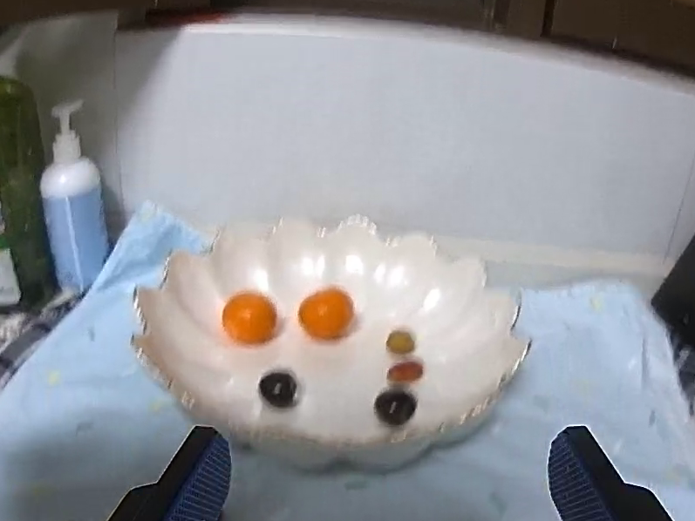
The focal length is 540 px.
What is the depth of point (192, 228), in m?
0.509
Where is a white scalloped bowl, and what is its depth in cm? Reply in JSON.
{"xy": [404, 285], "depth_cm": 48.1}
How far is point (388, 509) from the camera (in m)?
0.306
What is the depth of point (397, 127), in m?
0.477
